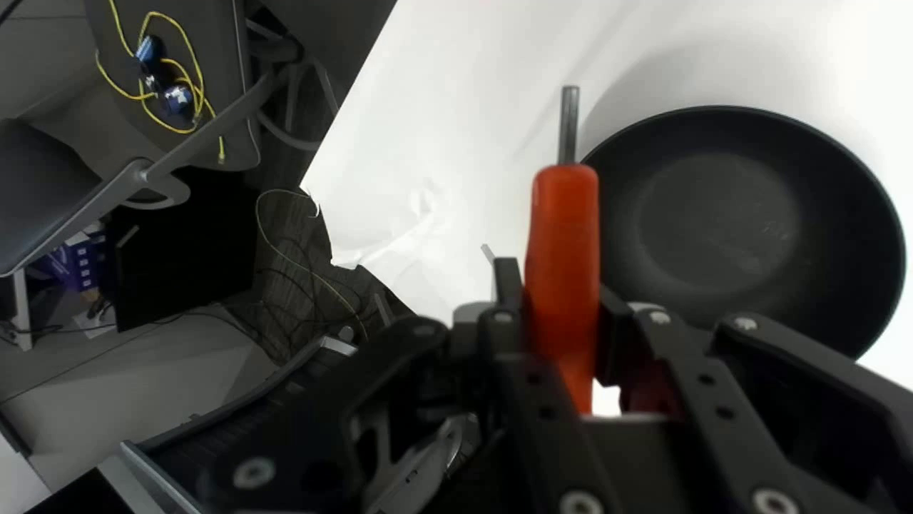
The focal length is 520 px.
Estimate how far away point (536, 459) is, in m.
0.075
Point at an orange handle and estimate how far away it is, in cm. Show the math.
Position in the image: (562, 250)
Opposite edges: (525, 288), (598, 288)
Span in pixels = 598 - 525 = 73 px
Physical span ~ 2.0 cm
Distance = focal length * physical span / span in pixels = 520 * 2.0 / 73 = 14.2 cm
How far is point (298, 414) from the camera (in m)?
0.091
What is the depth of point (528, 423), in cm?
8.2
